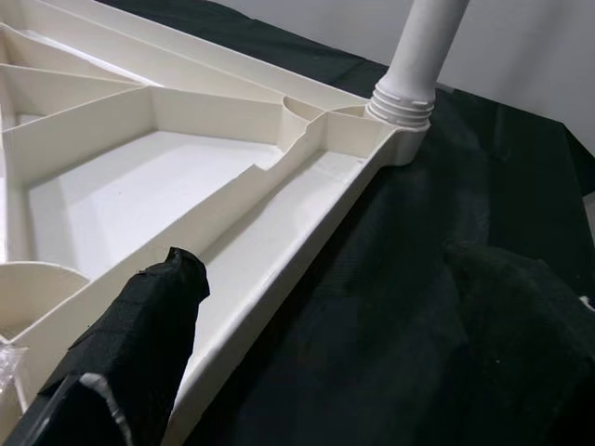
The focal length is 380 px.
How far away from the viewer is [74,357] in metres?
0.061

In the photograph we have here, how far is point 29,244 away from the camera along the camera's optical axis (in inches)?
7.24

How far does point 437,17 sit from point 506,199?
5.77 inches

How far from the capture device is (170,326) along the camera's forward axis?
77 millimetres

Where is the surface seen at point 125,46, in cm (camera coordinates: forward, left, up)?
(36.3, 17.0, 17.2)

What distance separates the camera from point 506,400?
73mm

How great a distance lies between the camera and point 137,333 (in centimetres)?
6.6

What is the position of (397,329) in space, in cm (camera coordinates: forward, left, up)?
(17.8, -4.5, -4.9)

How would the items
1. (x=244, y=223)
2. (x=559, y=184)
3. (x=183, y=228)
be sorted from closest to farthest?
(x=183, y=228) → (x=244, y=223) → (x=559, y=184)

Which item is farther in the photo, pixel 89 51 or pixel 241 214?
pixel 89 51

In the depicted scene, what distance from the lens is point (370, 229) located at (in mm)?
230

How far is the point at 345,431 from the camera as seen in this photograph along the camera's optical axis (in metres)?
0.138

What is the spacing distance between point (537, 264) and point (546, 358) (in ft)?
0.065

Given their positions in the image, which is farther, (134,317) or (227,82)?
(227,82)

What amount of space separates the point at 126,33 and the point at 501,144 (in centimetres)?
39.2

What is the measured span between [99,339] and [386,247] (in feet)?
0.586

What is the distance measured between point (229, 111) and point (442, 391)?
0.232 m

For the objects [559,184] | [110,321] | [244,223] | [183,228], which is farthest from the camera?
[559,184]

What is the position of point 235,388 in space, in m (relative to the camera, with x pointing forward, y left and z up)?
(0.144, 0.025, -0.062)

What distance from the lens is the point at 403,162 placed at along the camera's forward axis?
0.989 feet

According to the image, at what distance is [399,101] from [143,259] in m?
0.239

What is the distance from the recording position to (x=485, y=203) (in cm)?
28.7

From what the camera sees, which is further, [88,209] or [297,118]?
[297,118]
